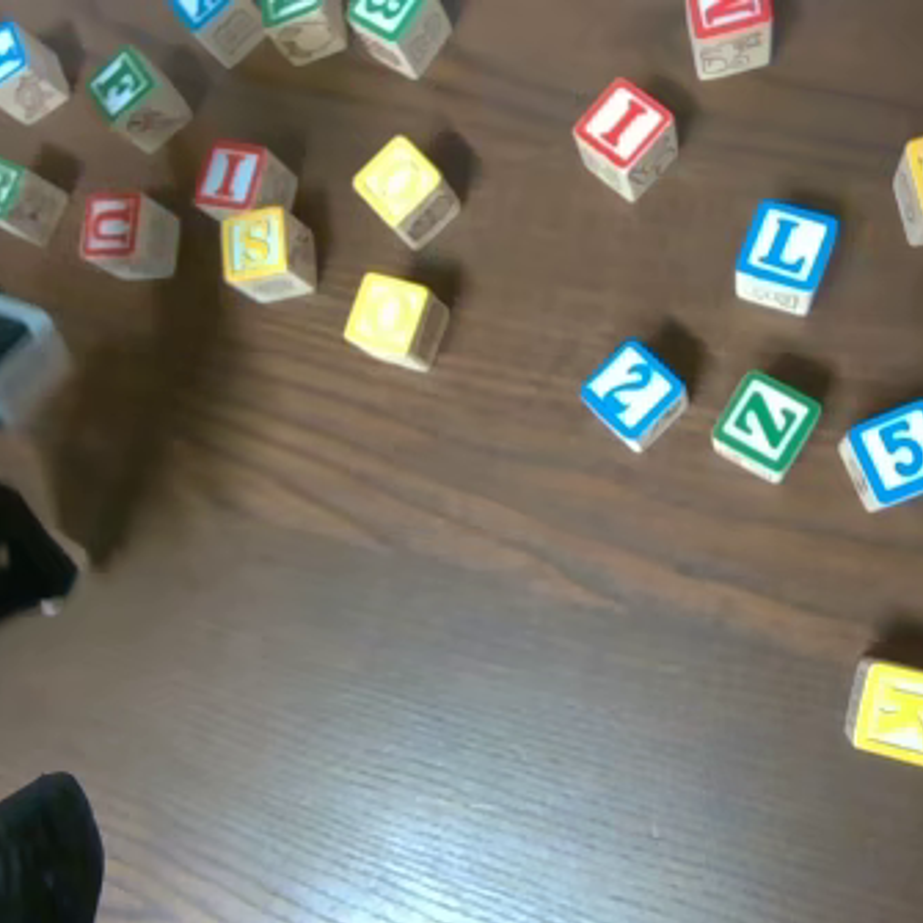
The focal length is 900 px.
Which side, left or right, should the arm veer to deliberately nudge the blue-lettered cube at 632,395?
Right

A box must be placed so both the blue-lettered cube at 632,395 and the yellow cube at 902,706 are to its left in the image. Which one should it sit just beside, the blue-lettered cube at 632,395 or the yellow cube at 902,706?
The yellow cube

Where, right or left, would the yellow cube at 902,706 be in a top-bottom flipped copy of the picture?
Right

